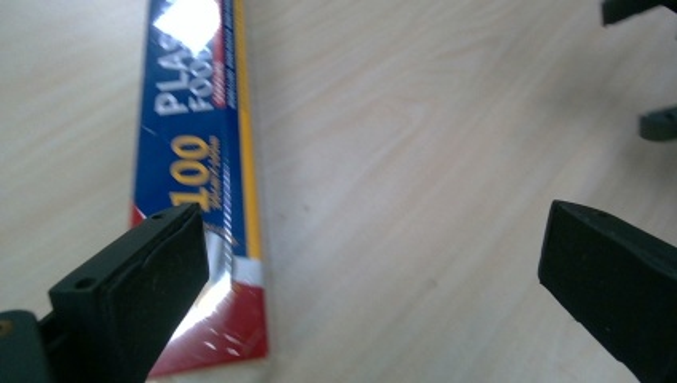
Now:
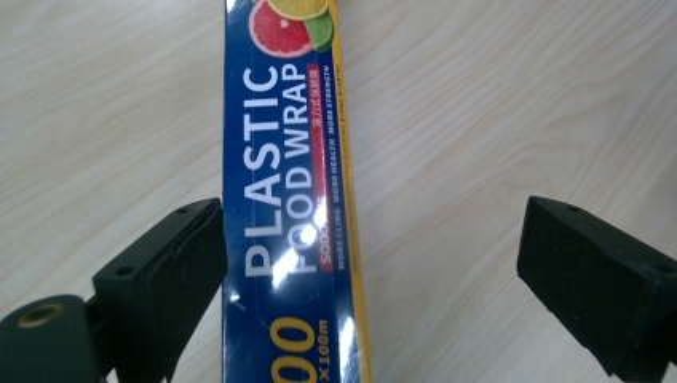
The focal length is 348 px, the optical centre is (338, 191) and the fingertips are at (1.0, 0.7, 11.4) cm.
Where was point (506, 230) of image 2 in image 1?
[400, 130]
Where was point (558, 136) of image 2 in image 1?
[442, 65]
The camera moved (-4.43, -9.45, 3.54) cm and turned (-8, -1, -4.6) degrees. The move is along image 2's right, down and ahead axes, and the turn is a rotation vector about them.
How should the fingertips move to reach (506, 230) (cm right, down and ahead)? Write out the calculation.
Match in image 1: (400, 130)
Lens distortion: small
Without the rotation = (400, 130) rotated by (8, 1, 4.6) degrees = (415, 84)
Parallax in y = 84 - 230 = -146 px
Pixels from centre = 84 - 191 = -107 px
Depth = (focal length * move down - pixels from centre * move ahead) / parallax = (348 * (-9.45) - (-107) * 3.54) / (-146) = (-3288.6 - (-378.78)) / (-146) = -2909.82 / (-146) = 19.9 cm
Right of the camera = (x - centre x) * depth / focal length = (506 - 338) * 19.9 / 348 = 9.6 cm
Down from the camera = (y - centre y) * depth / focal length = (230 - 191) * 19.9 / 348 = 2.2 cm
From the fingertips = (right, down, depth) - fingertips = (9.6, 2.2, 19.9) - (1.0, 0.7, 11.4) = (8.6, 1.5, 8.5) cm
Between the fingers? no
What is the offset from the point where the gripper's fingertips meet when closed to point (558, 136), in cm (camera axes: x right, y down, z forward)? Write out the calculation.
Match in image 1: (442, 65)
Lens distortion: small
Without the rotation = (442, 65) rotated by (8, 1, 4.6) degrees = (468, 16)
Parallax in y = 16 - 136 = -120 px
Pixels from centre = 16 - 191 = -175 px
Depth = (focal length * move down - pixels from centre * move ahead) / parallax = (348 * (-9.45) - (-175) * 3.54) / (-120) = (-3288.6 - (-619.5)) / (-120) = -2669.1 / (-120) = 22.2 cm
Right of the camera = (x - centre x) * depth / focal length = (558 - 338) * 22.2 / 348 = 14.0 cm
Down from the camera = (y - centre y) * depth / focal length = (136 - 191) * 22.2 / 348 = -3.5 cm
From the fingertips = (right, down, depth) - fingertips = (14.0, -3.5, 22.2) - (1.0, 0.7, 11.4) = (13.0, -4.2, 10.8) cm
Between the fingers? no
